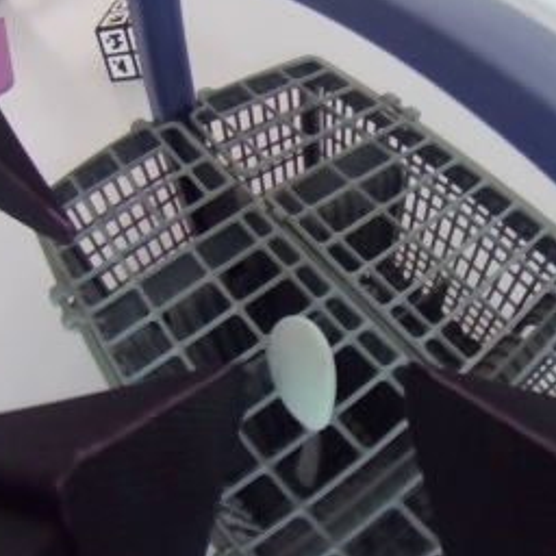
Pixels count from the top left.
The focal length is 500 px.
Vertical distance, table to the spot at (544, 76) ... 22 centimeters
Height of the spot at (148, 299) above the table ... 12 centimeters
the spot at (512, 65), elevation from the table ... 22 centimeters
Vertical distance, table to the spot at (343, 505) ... 12 centimeters
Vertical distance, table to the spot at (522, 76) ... 22 centimeters
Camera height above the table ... 25 centimeters
